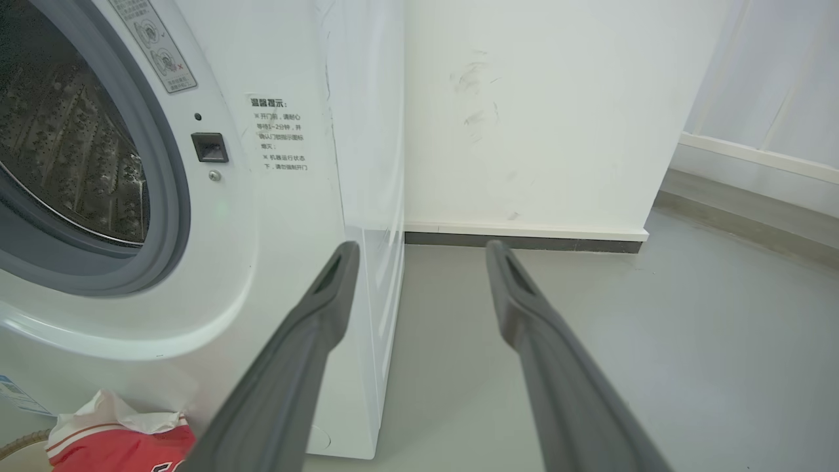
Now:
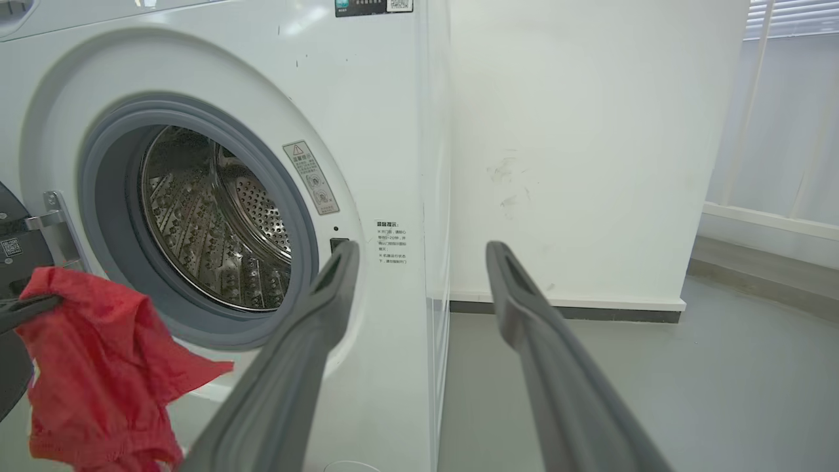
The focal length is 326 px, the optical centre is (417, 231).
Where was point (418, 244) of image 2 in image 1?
[321, 138]
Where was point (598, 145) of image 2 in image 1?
[579, 50]
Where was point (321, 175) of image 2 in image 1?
[157, 21]
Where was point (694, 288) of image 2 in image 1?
[655, 219]
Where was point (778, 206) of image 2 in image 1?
[749, 138]
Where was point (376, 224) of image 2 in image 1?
[250, 103]
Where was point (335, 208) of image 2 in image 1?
[191, 82]
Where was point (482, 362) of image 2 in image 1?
[437, 296]
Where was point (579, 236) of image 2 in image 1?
[549, 160]
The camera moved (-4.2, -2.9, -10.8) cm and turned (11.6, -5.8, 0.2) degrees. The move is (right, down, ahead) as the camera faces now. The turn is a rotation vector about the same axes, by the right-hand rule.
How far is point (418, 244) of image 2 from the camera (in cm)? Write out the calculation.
Same point in image 1: (321, 138)
Lens distortion: small
Corrected for the turn = (321, 138) rotated by (-11.6, 5.8, -0.2) degrees = (359, 208)
Disparity in x = 359 - 418 = -59 px
Pixels from centre = 359 - 417 = -58 px
Depth = (focal length * move right - pixels from centre * move ahead) / disparity = (326 * (-4.2) - (-58) * (-10.8)) / (-59) = (-1369.2 - 626.4) / (-59) = -1995.6 / (-59) = 33.8 cm
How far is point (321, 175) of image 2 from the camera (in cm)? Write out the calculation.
Same point in image 1: (157, 21)
Lens distortion: too large to triangulate
Depth by eye ≈ 34.5 cm
